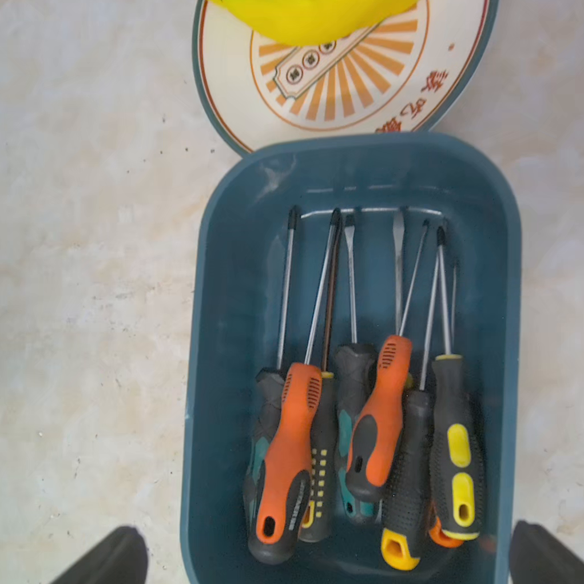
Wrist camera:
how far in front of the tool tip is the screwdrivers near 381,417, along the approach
102 mm or so.
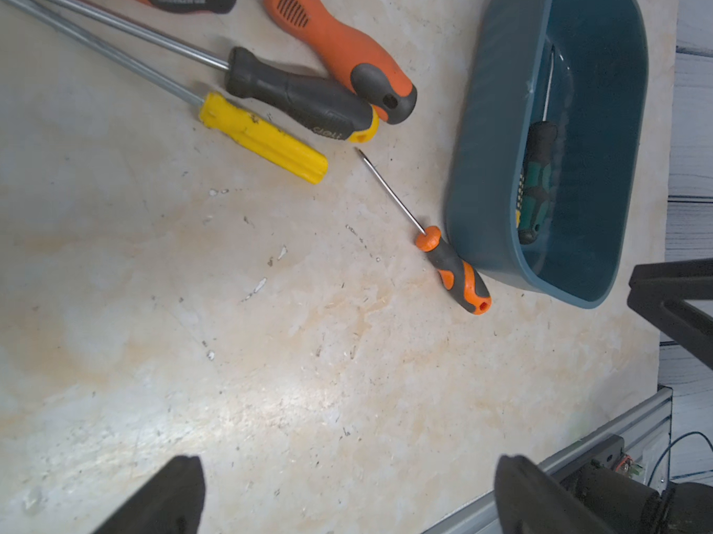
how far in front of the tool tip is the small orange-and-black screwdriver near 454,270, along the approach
160 mm or so.
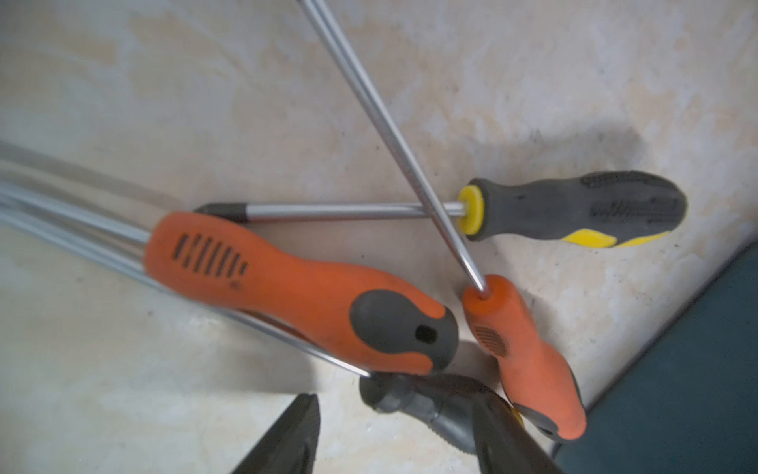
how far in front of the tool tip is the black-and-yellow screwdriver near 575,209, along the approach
14 mm or so.
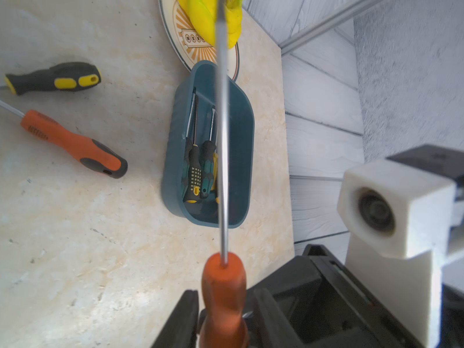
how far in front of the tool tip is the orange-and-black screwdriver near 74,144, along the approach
139 mm or so.
